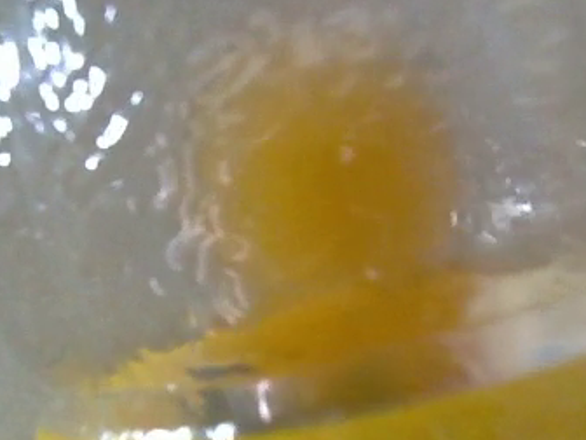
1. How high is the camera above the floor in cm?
10.1 centimetres
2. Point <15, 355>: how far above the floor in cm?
0.0 centimetres
